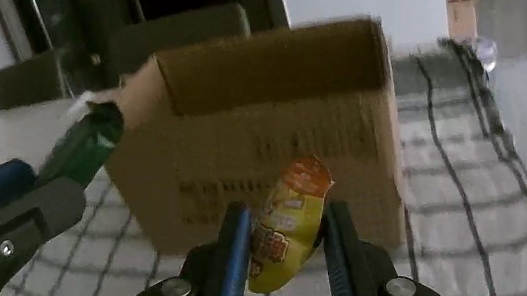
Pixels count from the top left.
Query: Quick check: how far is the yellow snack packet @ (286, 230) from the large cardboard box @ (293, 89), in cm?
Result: It's about 29.0 cm.
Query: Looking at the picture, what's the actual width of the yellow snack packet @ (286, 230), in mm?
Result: Maybe 17 mm.
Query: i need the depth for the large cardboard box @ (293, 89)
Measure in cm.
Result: It's 39.3 cm away.
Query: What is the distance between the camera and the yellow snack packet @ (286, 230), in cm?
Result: Somewhere near 10.8 cm.
